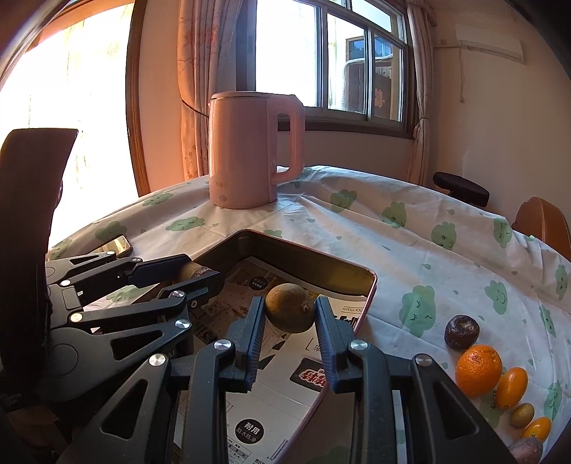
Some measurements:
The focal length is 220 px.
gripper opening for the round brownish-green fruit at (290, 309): 25 mm
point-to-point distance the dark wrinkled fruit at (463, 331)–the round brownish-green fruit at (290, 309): 167 mm
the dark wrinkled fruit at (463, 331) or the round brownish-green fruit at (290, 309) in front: The round brownish-green fruit
